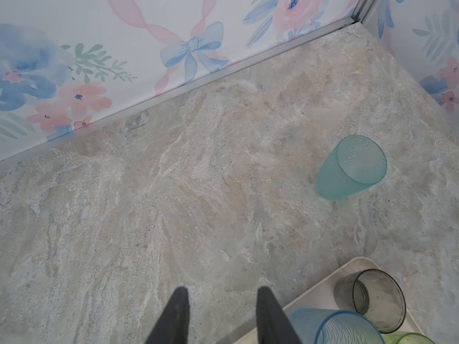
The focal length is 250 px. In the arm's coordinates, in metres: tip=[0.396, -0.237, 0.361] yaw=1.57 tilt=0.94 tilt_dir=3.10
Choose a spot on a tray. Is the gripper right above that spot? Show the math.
Tray: at (318, 296)
Where the gripper would land: (214, 290)
Offset right in the picture ≈ 0.172 m
Offset up in the picture ≈ -0.010 m
Picture right, in the arm's axes = (cos(yaw), sin(yaw)) = (cos(1.57), sin(1.57)) = (0.001, 1.000)
Picture up, in the arm's axes = (-sin(yaw), cos(yaw)) = (-1.000, 0.001)
Move = offset right × picture right + offset up × picture up = 0.172 × (0.001, 1.000) + (-0.010) × (-1.000, 0.001) = (0.010, 0.172) m
Goal = tip + move = (0.396, -0.237) + (0.010, 0.172) = (0.406, -0.065) m
Distance to move = √(0.010² + 0.172²) = 0.172 m
Lined up (within 0.02 m)? 0.172 ≥ 0.02, so no
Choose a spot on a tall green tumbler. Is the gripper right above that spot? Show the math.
Tall green tumbler: at (353, 167)
Where the gripper would land: (214, 290)
Offset right in the picture ≈ 0.210 m
Offset up in the picture ≈ 0.156 m
Picture right, in the arm's axes = (cos(yaw), sin(yaw)) = (cos(1.57), sin(1.57)) = (0.001, 1.000)
Picture up, in the arm's axes = (-sin(yaw), cos(yaw)) = (-1.000, 0.001)
Move = offset right × picture right + offset up × picture up = 0.210 × (0.001, 1.000) + 0.156 × (-1.000, 0.001) = (-0.156, 0.210) m
Goal = tip + move = (0.396, -0.237) + (-0.156, 0.210) = (0.240, -0.027) m
Distance to move = √((-0.156)² + 0.210²) = 0.262 m
Lined up (within 0.02 m)? 0.262 ≥ 0.02, so no
